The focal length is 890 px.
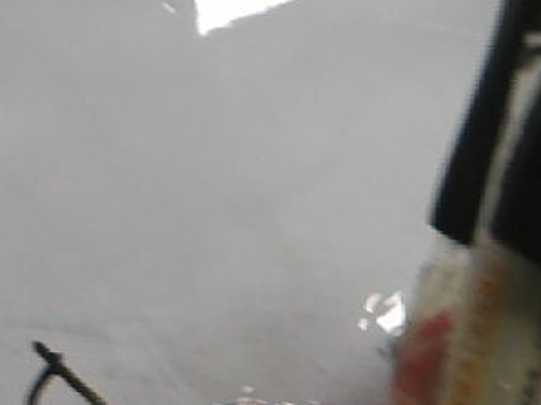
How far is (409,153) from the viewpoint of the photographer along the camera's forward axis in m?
0.35

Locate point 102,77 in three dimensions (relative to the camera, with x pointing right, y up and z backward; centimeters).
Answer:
(-5.2, 3.9, -29.1)

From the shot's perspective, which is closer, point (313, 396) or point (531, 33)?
point (531, 33)

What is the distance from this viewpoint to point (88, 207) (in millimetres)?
259

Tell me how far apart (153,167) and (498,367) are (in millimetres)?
166

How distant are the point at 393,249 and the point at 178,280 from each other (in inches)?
3.25

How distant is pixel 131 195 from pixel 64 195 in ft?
0.06

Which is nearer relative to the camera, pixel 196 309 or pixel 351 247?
pixel 196 309

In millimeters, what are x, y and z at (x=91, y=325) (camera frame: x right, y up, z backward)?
(-46, -32, -240)

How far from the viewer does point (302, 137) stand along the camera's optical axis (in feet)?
1.05

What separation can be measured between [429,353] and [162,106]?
0.17 metres

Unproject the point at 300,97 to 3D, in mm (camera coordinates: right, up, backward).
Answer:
(11, 39, -335)

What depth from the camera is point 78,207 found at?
25.8cm

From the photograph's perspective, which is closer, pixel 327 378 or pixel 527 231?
pixel 527 231

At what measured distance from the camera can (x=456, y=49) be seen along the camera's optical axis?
40.7cm

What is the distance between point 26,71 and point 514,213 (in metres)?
0.19

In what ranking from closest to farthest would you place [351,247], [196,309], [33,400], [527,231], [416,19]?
[527,231], [33,400], [196,309], [351,247], [416,19]

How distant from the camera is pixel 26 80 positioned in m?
0.28

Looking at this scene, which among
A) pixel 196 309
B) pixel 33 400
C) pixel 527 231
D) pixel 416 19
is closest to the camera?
pixel 527 231

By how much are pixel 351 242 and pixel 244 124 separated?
5.5 cm

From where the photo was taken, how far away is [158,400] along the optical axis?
0.778 ft

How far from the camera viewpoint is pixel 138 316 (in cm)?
24.8

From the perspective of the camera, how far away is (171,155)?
0.28m
